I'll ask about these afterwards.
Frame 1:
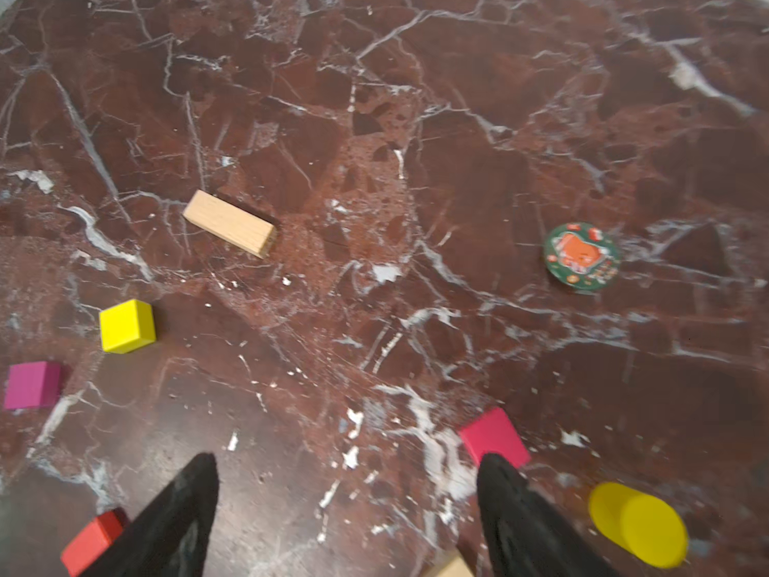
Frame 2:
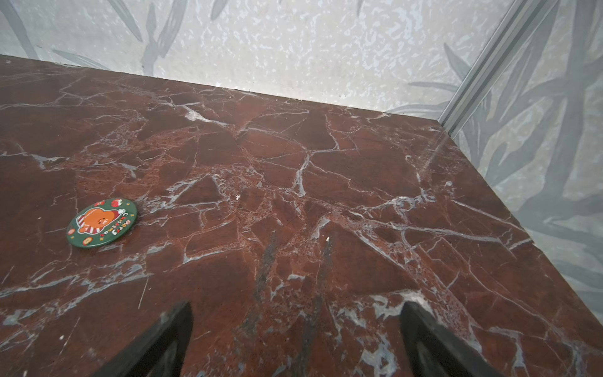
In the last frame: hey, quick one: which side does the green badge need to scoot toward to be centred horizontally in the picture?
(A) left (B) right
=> (B)
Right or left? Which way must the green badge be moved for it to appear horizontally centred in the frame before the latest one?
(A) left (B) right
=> (A)
